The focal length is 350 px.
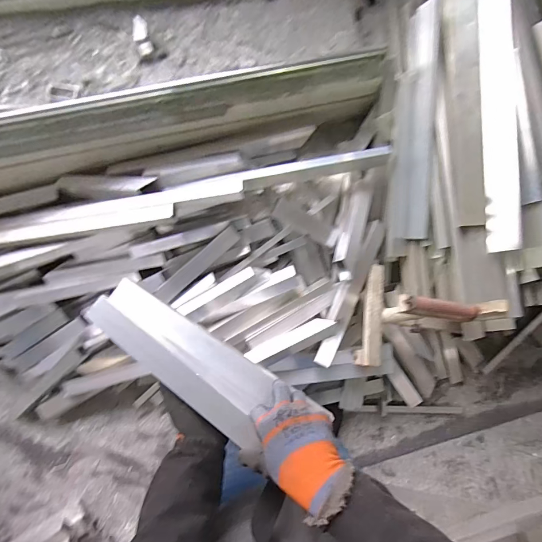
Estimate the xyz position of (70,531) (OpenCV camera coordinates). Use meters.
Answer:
(-0.658, 0.866, 1.132)

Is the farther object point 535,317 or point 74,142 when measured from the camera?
point 535,317

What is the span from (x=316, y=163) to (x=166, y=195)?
53.0 centimetres

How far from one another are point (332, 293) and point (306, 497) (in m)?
0.81

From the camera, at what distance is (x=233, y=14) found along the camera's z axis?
1145mm

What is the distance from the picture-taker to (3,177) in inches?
42.99

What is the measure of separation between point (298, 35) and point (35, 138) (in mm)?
806

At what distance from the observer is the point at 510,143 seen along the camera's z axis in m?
0.94

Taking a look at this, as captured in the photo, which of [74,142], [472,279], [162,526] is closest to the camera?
[162,526]

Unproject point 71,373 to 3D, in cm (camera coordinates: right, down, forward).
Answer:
(-69.4, 36.8, 125.8)

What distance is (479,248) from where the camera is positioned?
970mm

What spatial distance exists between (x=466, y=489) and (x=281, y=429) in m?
1.28

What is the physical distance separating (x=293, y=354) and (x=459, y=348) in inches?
25.91

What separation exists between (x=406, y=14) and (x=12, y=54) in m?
1.16

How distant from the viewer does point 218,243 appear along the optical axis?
112.4cm

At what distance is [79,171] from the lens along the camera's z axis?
1.12 m

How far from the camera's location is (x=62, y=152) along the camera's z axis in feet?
3.55

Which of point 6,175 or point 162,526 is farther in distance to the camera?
point 6,175

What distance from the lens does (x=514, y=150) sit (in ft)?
3.05

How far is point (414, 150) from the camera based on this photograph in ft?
3.58

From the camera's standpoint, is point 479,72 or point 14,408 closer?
point 479,72

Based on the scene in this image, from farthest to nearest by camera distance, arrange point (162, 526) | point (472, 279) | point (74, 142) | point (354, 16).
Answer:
point (354, 16), point (74, 142), point (472, 279), point (162, 526)

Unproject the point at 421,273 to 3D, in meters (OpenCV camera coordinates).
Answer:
(0.492, 0.012, 1.112)
